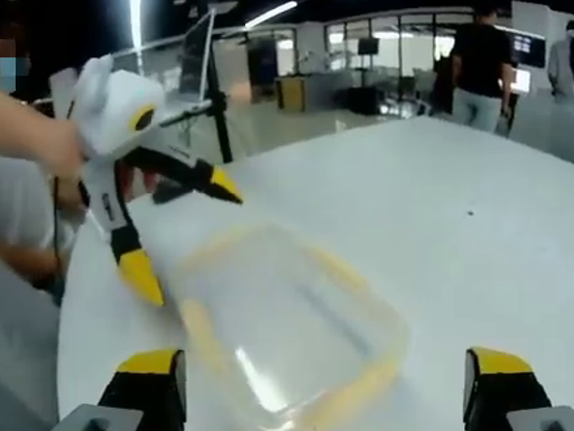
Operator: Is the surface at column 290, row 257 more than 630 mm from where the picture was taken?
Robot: no
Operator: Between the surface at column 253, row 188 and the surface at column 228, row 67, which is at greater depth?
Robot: the surface at column 228, row 67
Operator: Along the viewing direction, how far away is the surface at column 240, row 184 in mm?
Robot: 541 mm
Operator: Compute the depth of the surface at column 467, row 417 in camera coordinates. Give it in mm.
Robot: 60 mm
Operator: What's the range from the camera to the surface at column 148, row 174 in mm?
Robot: 268 mm
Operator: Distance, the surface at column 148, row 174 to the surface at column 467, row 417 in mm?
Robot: 316 mm
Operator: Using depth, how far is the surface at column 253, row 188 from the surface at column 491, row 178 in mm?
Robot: 488 mm
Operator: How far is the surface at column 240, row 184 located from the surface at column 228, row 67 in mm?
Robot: 5690 mm
